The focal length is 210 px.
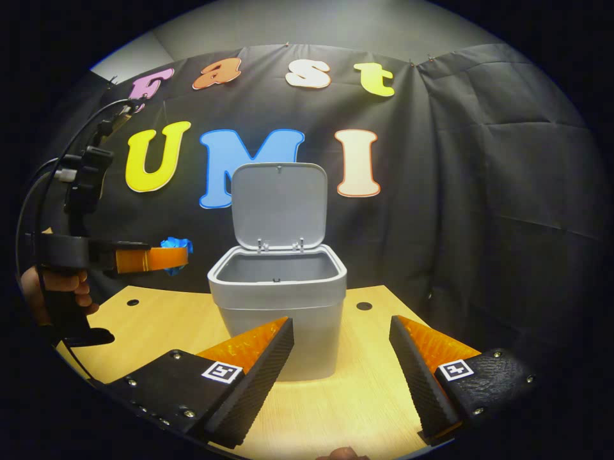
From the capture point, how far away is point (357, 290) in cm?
76.7

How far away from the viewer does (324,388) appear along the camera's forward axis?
28.8cm

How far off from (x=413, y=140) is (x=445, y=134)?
0.501 ft

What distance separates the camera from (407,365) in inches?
3.18

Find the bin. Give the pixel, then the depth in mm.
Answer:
(311, 328), 272 mm

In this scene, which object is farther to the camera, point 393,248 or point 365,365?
point 393,248

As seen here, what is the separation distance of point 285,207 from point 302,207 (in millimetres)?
35

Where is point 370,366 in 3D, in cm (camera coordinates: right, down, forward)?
(12.7, 35.1, 34.6)

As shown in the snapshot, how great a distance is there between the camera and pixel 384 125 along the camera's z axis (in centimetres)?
69.4

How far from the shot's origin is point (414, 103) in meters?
0.668

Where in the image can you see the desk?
[347, 402]

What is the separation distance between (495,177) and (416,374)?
767 millimetres

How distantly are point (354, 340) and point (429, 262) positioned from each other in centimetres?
56.8

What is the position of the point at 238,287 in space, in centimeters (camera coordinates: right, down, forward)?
(-9.0, 8.2, 24.1)

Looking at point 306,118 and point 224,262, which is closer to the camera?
point 224,262

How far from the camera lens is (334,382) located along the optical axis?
1.001 feet

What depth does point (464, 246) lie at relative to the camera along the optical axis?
61.0 centimetres

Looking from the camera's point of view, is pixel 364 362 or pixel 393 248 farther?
pixel 393 248

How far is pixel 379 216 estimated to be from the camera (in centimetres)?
75.4
